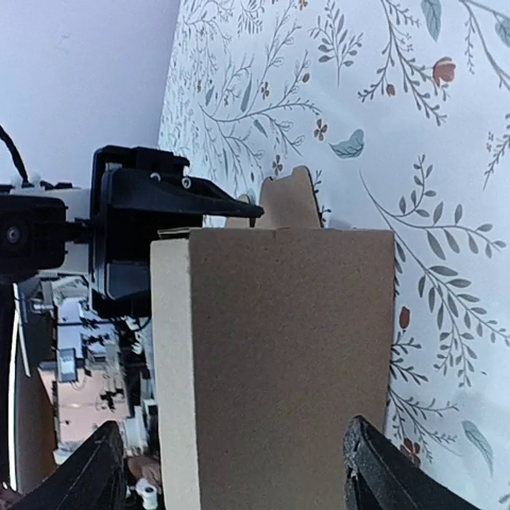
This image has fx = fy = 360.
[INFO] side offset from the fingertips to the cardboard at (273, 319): 0.014 m right.
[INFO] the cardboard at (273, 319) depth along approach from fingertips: 0.037 m.
